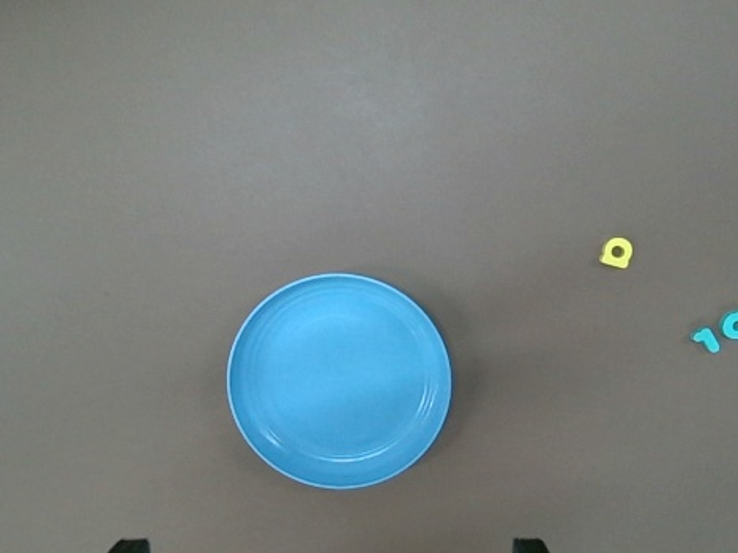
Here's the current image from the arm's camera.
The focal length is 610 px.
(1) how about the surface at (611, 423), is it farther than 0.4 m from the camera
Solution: Yes
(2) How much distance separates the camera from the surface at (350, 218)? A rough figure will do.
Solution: 0.54 m
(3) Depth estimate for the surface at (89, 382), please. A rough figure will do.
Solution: 0.56 m
